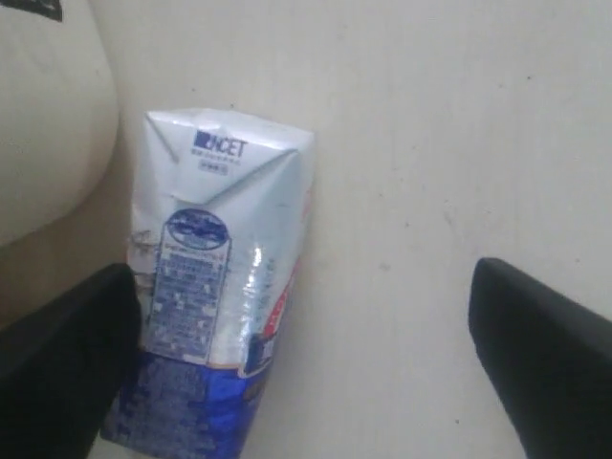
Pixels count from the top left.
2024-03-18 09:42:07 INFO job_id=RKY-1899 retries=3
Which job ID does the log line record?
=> The job ID in the log line is RKY-1899.
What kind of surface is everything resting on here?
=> It is a plain, pale off-white or greyish surface with a few small dark specks.
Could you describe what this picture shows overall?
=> A crumpled white and blue carton with printed text lies on a pale, lightly speckled surface. Part of a rounded, off-white object shows at the upper left, and two blurry dark gripper fingers reach in from the left and right edges.
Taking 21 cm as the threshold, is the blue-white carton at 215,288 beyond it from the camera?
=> nope
